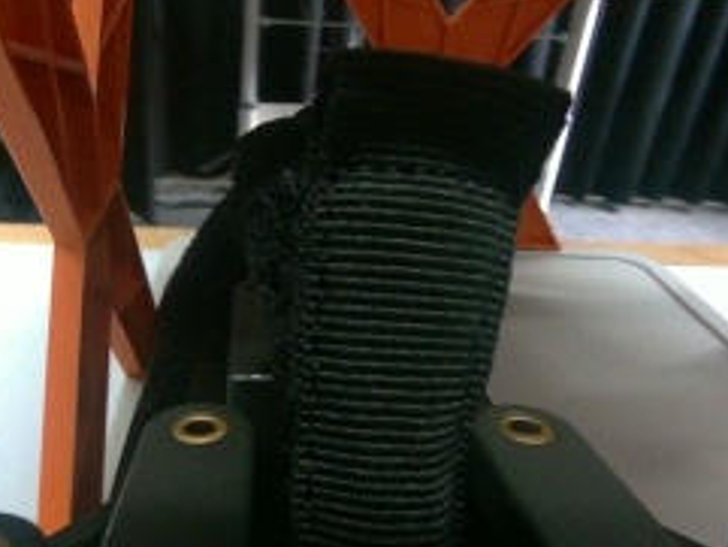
Quick sanity check: the surface at [360, 104] more than 20 centimeters out from the camera? Yes or no? no
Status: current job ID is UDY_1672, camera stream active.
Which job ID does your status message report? The reported job ID is UDY_1672.
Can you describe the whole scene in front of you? A black fabric item with fine ribbed lines stands up in the middle of the view, between two dark gripper parts. Behind it are orange supports with angled braces and a pale grey flat surface. Dark curtains hang in the background.
How far is the orange cross-braces at pixel [77, 216] from where the picture was taken? It's roughly 10.9 centimeters from the lens.
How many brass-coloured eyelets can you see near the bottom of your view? Two
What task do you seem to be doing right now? Handling a black ribbed fabric item
